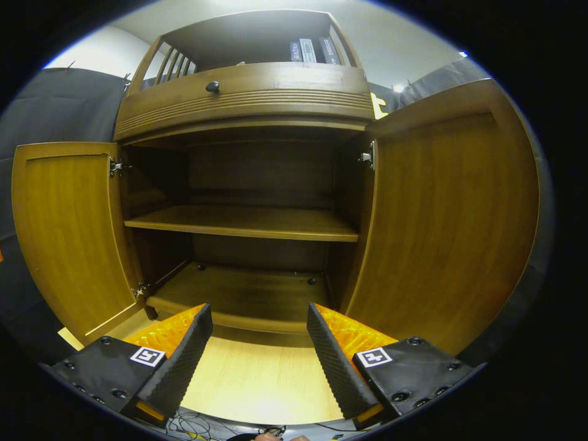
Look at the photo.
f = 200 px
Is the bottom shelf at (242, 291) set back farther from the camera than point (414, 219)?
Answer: Yes.
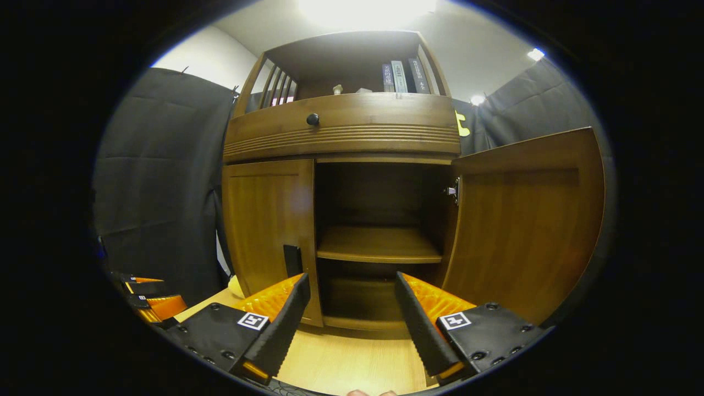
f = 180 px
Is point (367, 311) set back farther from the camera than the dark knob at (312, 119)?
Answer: Yes.
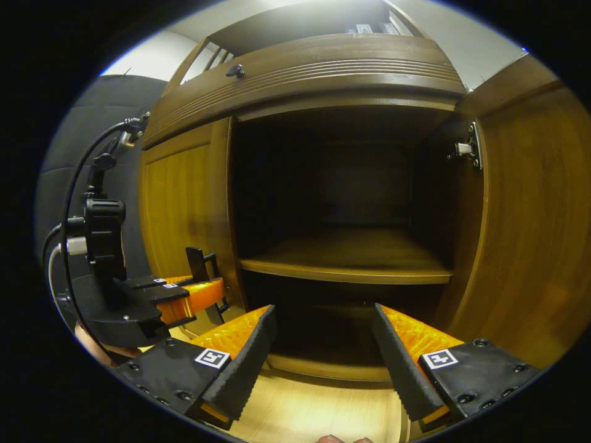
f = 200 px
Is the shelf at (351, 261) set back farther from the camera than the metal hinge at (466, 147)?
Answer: Yes.
